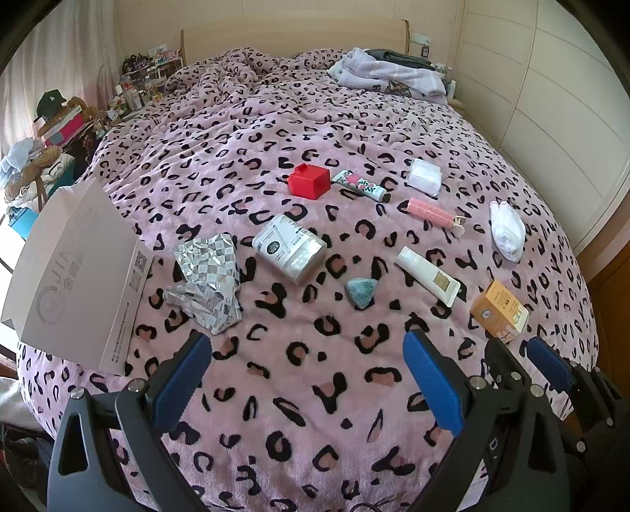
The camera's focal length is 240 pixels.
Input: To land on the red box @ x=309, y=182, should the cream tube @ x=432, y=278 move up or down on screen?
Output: Up.
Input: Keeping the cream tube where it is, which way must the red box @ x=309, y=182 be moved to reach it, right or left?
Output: Right.
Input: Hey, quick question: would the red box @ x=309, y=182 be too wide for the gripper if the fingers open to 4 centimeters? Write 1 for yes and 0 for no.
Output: 1
